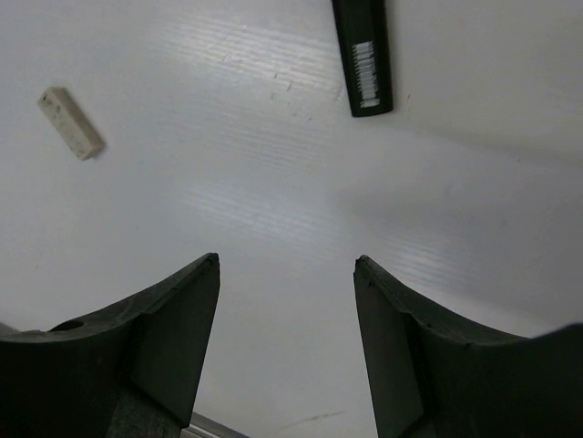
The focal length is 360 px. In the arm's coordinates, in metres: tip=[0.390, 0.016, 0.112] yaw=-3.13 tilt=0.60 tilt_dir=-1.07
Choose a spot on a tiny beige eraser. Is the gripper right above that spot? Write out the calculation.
Tiny beige eraser: pixel (66, 116)
Going straight down, the gripper lands at: (336, 198)
Offset right in the image: about -0.206 m
Offset up in the image: about 0.048 m
Image right, in the arm's axes = (cos(yaw), sin(yaw)) = (cos(-3.13), sin(-3.13)) = (-1.000, -0.012)
Image up, in the arm's axes = (-sin(yaw), cos(yaw)) = (0.012, -1.000)
Move = offset right * image right + offset up * image up = -0.206 * (-1.000, -0.012) + 0.048 * (0.012, -1.000) = (0.207, -0.046) m
Goal = tip + move = (0.390, 0.016) + (0.207, -0.046) = (0.597, -0.030) m
Distance to move = sqrt(0.207^2 + (-0.046)^2) = 0.212 m
Lined up (within 0.02 m)? 0.212 >= 0.02, so no
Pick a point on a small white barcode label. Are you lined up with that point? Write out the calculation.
Small white barcode label: pixel (363, 52)
Going straight down, the gripper lands at: (336, 198)
Offset right in the image: about 0.015 m
Offset up in the image: about 0.086 m
Image right, in the arm's axes = (cos(yaw), sin(yaw)) = (cos(-3.13), sin(-3.13)) = (-1.000, -0.012)
Image up, in the arm's axes = (-sin(yaw), cos(yaw)) = (0.012, -1.000)
Move = offset right * image right + offset up * image up = 0.015 * (-1.000, -0.012) + 0.086 * (0.012, -1.000) = (-0.014, -0.086) m
Goal = tip + move = (0.390, 0.016) + (-0.014, -0.086) = (0.376, -0.070) m
Distance to move = sqrt((-0.014)^2 + (-0.086)^2) = 0.087 m
Lined up (within 0.02 m)? 0.087 >= 0.02, so no
